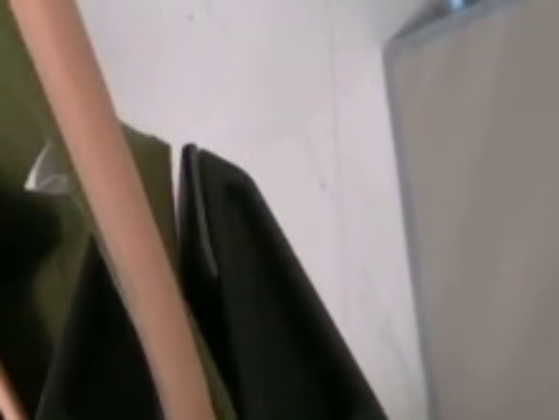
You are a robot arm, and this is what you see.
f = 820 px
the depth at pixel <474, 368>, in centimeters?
132.2 cm

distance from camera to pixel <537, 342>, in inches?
48.8 in

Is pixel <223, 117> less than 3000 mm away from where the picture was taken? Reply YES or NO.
YES

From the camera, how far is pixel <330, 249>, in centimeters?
136.6 cm

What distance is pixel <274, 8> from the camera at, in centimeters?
139.6 cm

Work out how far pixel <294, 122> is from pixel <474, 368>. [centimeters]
46.8 cm

